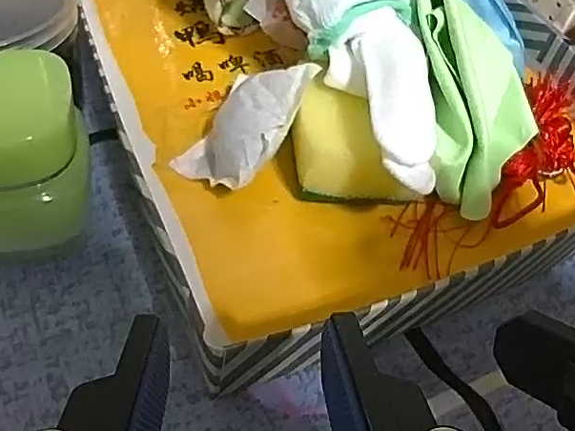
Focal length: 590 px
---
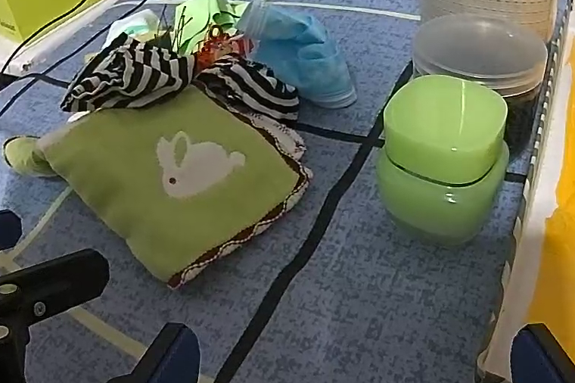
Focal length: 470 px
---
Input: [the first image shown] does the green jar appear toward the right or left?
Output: left
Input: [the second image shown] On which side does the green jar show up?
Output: right
